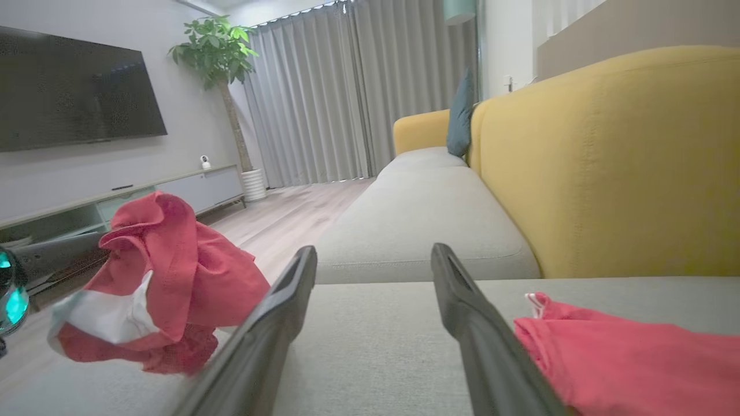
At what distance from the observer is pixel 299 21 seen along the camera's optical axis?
3.448 metres

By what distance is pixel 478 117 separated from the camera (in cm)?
156.7

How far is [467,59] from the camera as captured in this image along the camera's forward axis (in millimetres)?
3236

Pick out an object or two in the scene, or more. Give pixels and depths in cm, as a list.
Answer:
- teal pillow (461, 115): 168.8 cm

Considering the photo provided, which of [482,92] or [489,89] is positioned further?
[482,92]

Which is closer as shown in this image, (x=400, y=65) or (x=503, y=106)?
(x=503, y=106)

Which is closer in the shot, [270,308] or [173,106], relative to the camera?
[270,308]

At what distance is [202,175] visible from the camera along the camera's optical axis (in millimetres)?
2621

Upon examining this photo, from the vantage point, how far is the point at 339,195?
10.267 feet

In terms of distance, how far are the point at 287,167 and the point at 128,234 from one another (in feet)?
13.673

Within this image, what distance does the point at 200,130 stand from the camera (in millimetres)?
3083

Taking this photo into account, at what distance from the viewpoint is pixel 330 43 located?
11.326 ft

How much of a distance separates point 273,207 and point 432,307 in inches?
115.39

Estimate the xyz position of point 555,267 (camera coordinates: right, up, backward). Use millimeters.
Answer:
(366, -72, -558)

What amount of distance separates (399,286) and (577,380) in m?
0.284

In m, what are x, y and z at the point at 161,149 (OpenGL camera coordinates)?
(-1.977, 0.778, -2.646)

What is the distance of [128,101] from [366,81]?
8.025 feet

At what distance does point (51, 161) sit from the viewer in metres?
1.834
